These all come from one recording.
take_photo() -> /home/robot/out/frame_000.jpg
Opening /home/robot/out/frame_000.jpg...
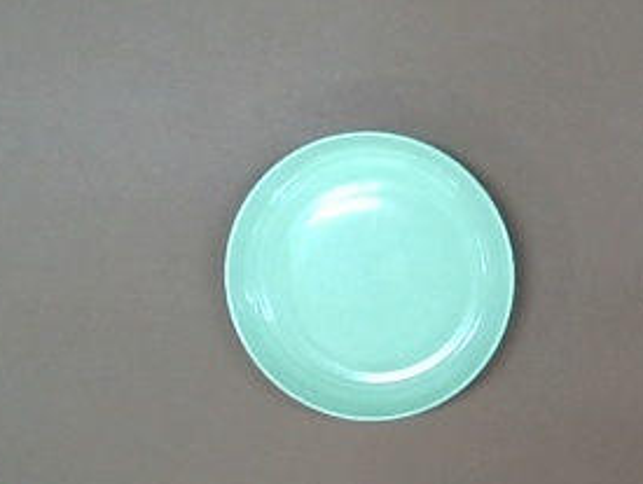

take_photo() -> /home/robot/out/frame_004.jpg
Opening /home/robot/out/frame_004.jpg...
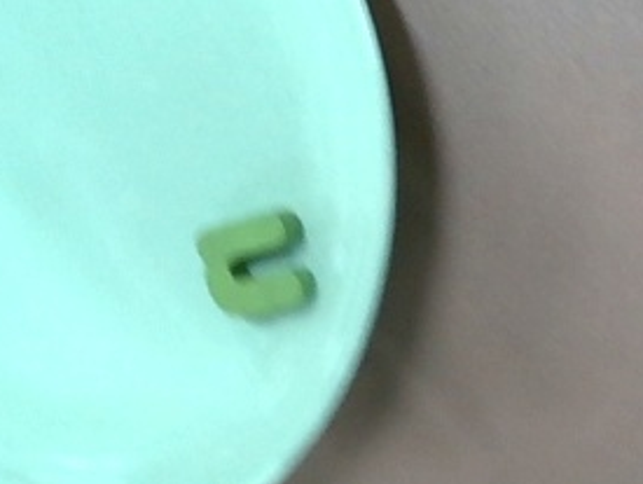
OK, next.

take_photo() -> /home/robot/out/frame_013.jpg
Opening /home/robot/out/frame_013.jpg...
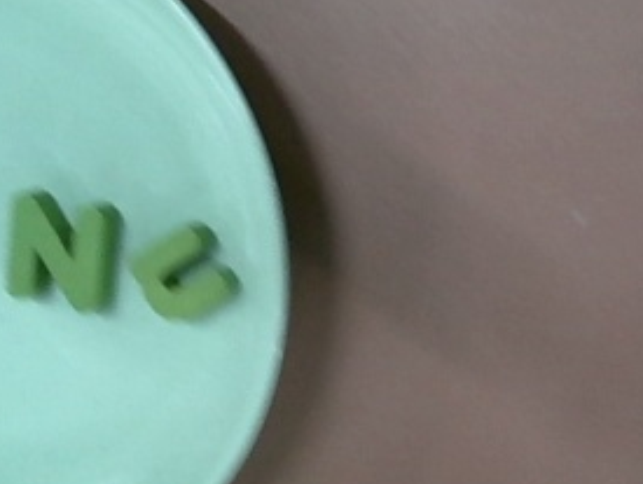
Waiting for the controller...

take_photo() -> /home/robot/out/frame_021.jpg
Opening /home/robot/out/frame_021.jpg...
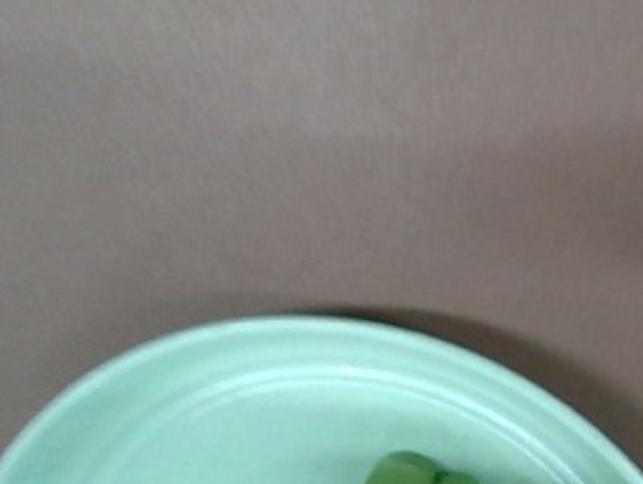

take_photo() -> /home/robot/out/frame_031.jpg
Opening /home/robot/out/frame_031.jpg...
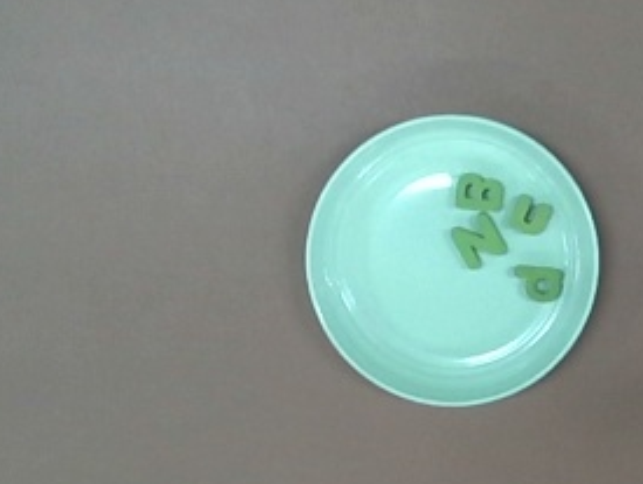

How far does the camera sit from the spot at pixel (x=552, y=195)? Roughly 60.5cm.
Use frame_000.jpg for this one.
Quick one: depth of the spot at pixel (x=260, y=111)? Depth: 65.7cm.
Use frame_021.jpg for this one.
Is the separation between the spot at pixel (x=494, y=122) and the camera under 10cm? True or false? false
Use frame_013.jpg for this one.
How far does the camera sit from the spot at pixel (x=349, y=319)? 25.9cm from the camera.
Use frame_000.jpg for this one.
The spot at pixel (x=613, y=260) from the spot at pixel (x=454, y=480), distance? I get 19.6cm.
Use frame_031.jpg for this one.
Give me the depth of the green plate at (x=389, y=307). I'd say 64.5cm.
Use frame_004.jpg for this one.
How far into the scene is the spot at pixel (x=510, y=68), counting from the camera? The depth is 20.3cm.
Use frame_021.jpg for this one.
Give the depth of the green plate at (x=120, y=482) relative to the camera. 24.6cm, roughly.
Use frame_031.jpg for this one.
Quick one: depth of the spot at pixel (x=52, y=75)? It's roughly 68.1cm from the lens.
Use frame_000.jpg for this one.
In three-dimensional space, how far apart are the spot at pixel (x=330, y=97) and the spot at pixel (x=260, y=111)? Looks like 5.0cm.
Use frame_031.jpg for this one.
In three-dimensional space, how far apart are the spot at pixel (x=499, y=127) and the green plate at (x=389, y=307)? Looks like 14.9cm.
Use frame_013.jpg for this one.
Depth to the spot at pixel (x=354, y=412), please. Somewhere near 26.2cm.
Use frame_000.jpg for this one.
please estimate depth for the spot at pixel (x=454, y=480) 64.5cm from the camera.
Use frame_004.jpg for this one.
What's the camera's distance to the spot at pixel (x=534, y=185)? Somewhere near 20.3cm.
